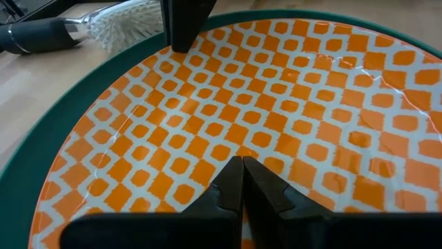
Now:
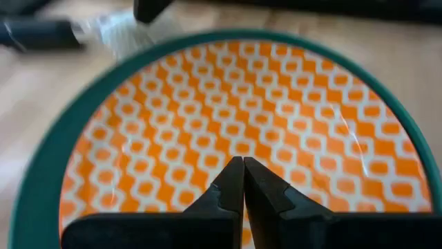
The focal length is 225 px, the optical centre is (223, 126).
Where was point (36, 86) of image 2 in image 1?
[31, 83]
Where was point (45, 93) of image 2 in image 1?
[38, 88]
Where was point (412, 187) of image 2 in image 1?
out of view
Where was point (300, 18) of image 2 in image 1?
out of view
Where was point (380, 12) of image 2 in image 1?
out of view
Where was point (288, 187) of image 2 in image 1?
on the gripper
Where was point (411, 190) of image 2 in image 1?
out of view
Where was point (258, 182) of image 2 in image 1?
on the gripper
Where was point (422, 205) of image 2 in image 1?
out of view
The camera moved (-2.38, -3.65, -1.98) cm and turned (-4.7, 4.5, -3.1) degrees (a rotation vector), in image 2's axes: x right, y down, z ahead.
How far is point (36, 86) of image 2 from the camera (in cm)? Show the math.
In image 1: (31, 83)
Lens distortion: small
Corrected for the turn = (31, 83) rotated by (4.7, -4.5, 3.1) degrees = (-3, 47)
Disparity in x = -3 − 36 = -39 px
Pixels from centre = -3 − 223 = -226 px
Depth = (focal length × move right − pixels from centre × move ahead) / disparity = (225 × (-2.38) − (-226) × (-1.98)) / (-39) = (-535.5 − 447.48) / (-39) = -982.98 / (-39) = 25.2 cm
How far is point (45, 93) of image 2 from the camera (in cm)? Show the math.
In image 1: (38, 88)
Lens distortion: small
Corrected for the turn = (38, 88) rotated by (4.7, -4.5, 3.1) degrees = (5, 54)
Disparity in x = 5 − 45 = -40 px
Pixels from centre = 5 − 223 = -218 px
Depth = (focal length × move right − pixels from centre × move ahead) / disparity = (225 × (-2.38) − (-218) × (-1.98)) / (-40) = (-535.5 − 431.64) / (-40) = -967.14 / (-40) = 24.2 cm
